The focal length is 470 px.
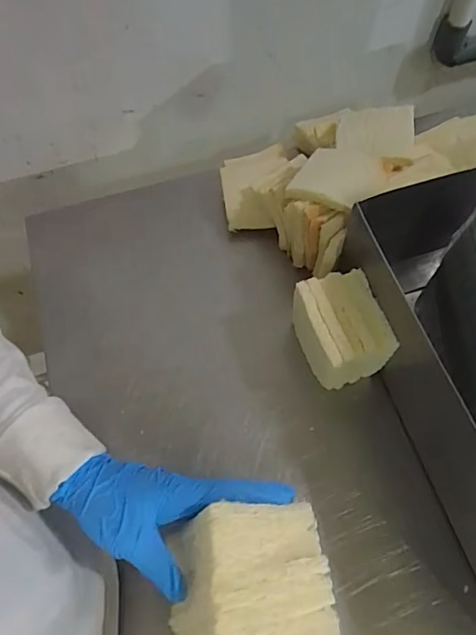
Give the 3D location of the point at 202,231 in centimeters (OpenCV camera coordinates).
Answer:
(-4.7, -11.5, 63.3)

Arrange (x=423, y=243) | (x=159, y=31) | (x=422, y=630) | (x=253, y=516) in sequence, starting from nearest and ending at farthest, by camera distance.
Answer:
1. (x=253, y=516)
2. (x=422, y=630)
3. (x=423, y=243)
4. (x=159, y=31)

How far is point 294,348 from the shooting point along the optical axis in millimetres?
561

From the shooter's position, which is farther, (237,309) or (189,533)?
(237,309)

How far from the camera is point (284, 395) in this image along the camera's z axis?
1.741 ft

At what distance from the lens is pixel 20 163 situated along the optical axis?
71.5 cm

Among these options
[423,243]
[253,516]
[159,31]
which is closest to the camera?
[253,516]

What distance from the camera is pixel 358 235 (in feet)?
1.810

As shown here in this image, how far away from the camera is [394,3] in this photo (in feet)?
2.200

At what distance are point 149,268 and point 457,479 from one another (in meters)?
0.431

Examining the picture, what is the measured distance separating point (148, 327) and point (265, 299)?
15.0cm

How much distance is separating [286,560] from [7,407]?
23.7cm

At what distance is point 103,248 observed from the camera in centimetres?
63.6

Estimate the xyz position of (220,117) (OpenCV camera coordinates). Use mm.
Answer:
(-27, -317, 749)

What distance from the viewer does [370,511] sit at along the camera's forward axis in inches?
18.68

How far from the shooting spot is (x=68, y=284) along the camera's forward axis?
1.982 feet

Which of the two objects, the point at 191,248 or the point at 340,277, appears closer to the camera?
the point at 340,277

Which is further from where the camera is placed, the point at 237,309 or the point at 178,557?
the point at 237,309

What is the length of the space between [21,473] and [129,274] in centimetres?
30.9

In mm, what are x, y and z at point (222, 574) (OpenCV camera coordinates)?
(-11, 175, 322)

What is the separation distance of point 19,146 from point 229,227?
0.341 metres

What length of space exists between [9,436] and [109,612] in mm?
188

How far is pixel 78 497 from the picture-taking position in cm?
35.4
